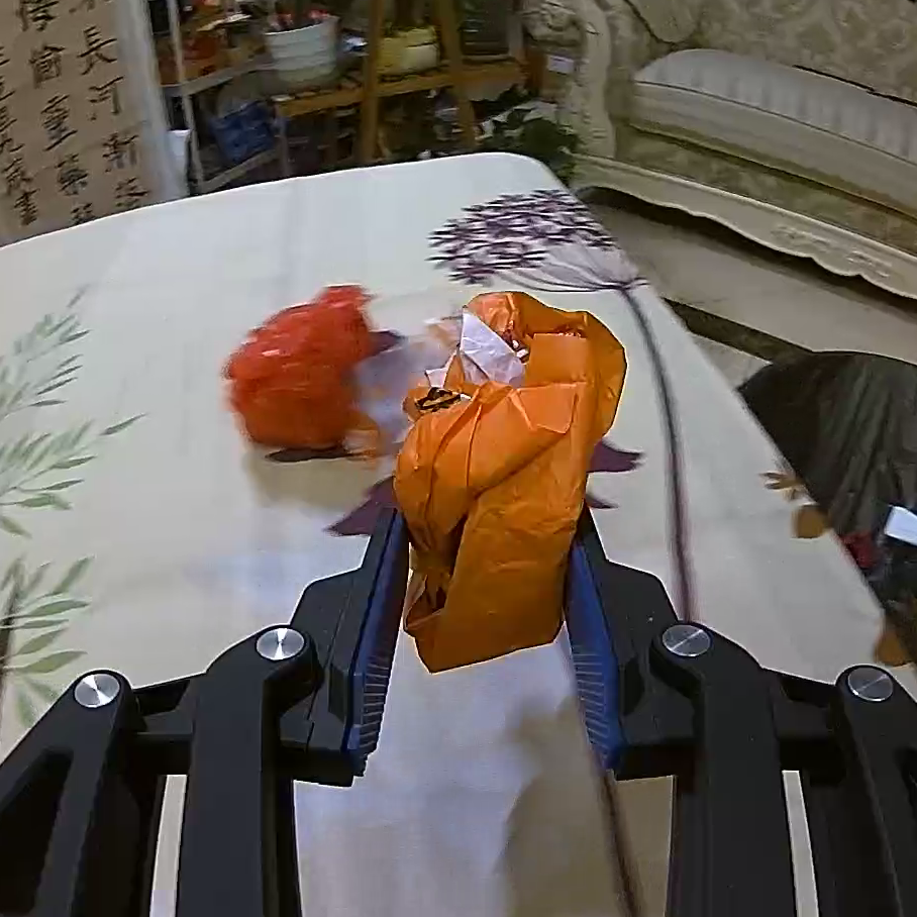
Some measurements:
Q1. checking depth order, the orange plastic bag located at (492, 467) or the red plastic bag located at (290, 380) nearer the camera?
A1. the orange plastic bag

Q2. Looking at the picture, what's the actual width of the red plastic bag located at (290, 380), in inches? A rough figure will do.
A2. 2 in

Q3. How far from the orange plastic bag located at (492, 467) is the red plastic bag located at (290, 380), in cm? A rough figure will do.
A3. 13 cm

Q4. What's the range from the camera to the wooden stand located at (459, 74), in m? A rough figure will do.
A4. 1.20 m

